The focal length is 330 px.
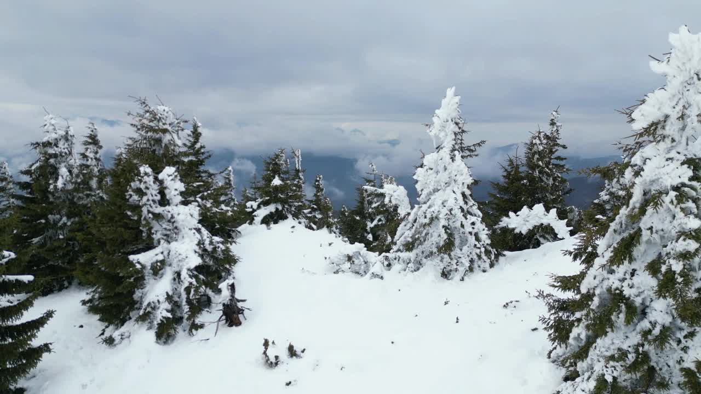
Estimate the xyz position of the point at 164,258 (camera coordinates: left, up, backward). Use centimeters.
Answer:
(659, -216, -1172)

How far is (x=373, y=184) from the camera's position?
105ft

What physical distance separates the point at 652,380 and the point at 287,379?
7928 mm

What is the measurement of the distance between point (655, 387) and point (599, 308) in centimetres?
131

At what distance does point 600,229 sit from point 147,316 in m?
13.2

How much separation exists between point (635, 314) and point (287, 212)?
2219 centimetres

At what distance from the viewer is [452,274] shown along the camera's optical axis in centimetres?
1436

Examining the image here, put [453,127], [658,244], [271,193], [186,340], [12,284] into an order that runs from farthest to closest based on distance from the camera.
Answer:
[271,193], [453,127], [186,340], [12,284], [658,244]

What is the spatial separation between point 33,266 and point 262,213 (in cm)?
1272

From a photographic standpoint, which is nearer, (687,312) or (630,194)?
(687,312)

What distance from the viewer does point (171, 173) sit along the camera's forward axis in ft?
39.8

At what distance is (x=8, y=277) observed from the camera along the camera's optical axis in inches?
364

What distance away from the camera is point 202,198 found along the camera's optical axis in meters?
16.4

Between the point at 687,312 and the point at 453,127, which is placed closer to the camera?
the point at 687,312

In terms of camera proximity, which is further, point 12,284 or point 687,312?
point 12,284

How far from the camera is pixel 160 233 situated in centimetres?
1220

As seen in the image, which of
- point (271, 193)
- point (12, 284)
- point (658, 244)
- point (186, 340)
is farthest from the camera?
point (271, 193)

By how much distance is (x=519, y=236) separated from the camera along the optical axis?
1897cm

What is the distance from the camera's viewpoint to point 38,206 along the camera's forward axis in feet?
56.1

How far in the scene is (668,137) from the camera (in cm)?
540

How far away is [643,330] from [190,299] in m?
12.3

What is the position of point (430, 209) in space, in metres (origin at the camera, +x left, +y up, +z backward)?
(-3.47, -0.56, -14.34)

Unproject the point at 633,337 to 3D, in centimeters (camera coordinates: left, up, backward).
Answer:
(-487, -242, -569)
